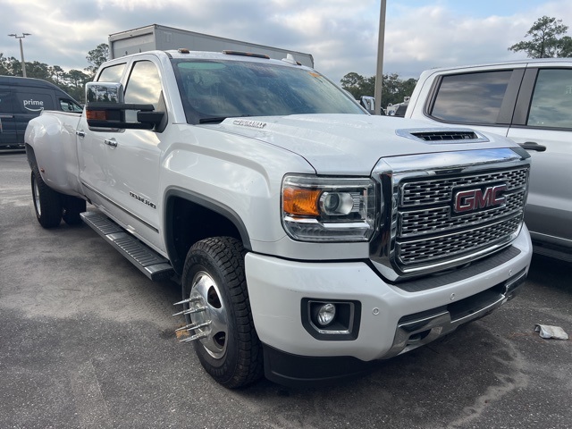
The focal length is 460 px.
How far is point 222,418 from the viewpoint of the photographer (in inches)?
92.2

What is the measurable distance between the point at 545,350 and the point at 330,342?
192 cm

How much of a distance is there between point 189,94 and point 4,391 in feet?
6.94

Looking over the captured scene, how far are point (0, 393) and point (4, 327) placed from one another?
0.92m

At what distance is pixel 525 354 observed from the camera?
3.02m

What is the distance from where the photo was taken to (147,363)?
2.85 meters

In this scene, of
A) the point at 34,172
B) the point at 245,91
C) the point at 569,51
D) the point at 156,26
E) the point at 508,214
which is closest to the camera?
the point at 508,214

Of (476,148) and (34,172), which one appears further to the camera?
(34,172)

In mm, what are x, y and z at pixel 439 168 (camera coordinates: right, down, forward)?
(712, -214, 2119)

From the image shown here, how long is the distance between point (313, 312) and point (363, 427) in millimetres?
735

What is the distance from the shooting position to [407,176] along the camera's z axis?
6.64ft

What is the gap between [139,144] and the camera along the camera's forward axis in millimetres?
3291

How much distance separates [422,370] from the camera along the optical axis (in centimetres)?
281

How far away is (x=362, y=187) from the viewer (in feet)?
6.55

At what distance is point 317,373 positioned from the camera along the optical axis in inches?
83.7

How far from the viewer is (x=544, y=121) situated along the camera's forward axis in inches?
158

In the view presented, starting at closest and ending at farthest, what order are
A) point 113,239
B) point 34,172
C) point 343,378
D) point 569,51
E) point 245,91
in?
point 343,378
point 245,91
point 113,239
point 34,172
point 569,51

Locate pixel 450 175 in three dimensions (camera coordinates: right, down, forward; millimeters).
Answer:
(778, -184, 2164)

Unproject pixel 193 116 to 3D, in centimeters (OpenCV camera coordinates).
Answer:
(-61, -64, 299)

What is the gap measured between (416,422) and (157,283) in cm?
264

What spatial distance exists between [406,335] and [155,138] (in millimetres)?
2059

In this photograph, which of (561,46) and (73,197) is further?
(561,46)

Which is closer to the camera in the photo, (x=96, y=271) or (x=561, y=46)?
(x=96, y=271)
